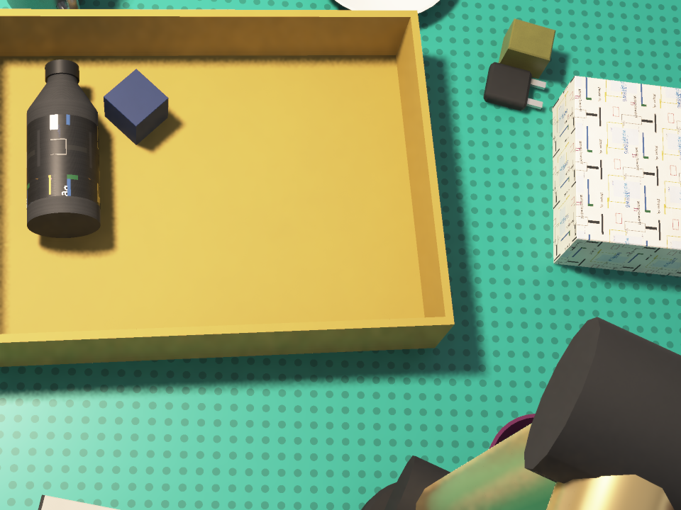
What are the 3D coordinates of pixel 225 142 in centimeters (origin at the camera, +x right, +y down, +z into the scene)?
(-10.6, -10.4, 113.8)

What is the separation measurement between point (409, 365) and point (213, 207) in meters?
0.23

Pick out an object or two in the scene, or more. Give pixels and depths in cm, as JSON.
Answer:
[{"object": "cube", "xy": [135, 106], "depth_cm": 109.2}, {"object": "block", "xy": [527, 47], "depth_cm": 117.6}]

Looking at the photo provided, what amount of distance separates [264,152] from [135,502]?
13.28 inches

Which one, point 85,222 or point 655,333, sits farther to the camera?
point 655,333

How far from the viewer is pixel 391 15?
44.31 inches

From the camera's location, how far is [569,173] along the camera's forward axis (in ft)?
3.69

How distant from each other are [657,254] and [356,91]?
318 mm

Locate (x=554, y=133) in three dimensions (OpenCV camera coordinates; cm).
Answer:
(20.6, -11.7, 118.8)

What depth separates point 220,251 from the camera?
1.10 m

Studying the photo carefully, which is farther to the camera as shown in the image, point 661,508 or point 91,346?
point 91,346

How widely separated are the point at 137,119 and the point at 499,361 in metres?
0.39

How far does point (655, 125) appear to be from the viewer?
3.726 ft

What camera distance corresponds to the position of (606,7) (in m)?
1.25

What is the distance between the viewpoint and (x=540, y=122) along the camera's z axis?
1.20m

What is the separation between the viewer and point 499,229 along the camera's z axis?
3.781ft

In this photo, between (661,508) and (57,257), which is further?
(57,257)

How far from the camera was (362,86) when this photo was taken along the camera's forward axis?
1.18 meters
